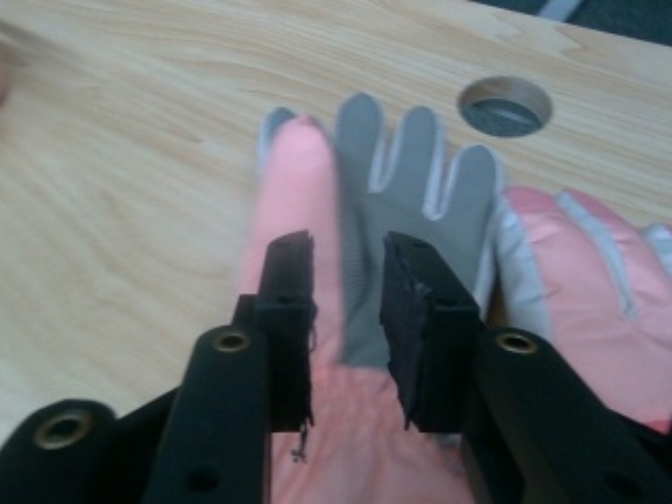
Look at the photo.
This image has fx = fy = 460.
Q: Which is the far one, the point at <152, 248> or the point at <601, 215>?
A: The point at <152, 248>.
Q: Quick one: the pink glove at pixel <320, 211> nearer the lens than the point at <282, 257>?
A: No.
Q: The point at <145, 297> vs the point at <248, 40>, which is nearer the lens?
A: The point at <145, 297>.
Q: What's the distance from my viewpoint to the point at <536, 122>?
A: About 0.254 meters.
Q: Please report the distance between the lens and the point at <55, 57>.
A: About 0.323 meters.
